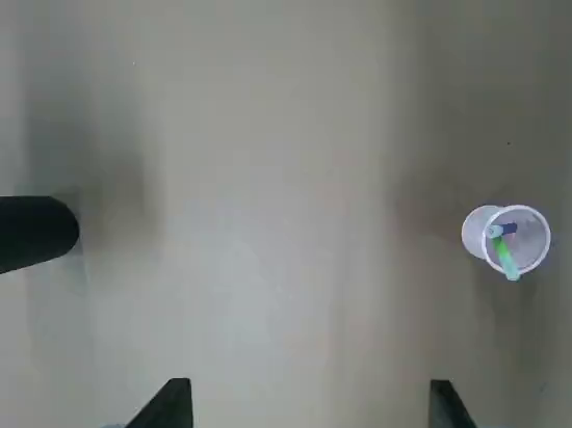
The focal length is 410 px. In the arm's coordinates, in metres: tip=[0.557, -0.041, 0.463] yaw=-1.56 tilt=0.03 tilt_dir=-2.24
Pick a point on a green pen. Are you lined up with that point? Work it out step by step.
Green pen: pixel (505, 260)
Where the gripper would land: (328, 244)
Error right in the image ≈ 0.234 m
Error up in the image ≈ -0.011 m
Image right, in the arm's axes = (cos(yaw), sin(yaw)) = (cos(-1.56), sin(-1.56)) = (0.011, -1.000)
Image up, in the arm's axes = (-sin(yaw), cos(yaw)) = (1.000, 0.011)
Move = error right · image right + error up · image up = 0.234 · (0.011, -1.000) + (-0.011) · (1.000, 0.011) = (-0.008, -0.234) m
Target = tip + move = (0.557, -0.041) + (-0.008, -0.234) = (0.549, -0.275) m
Length of the move = √((-0.008)² + (-0.234)²) = 0.234 m
Lined up (within 0.02 m)? 0.234 ≥ 0.02, so no
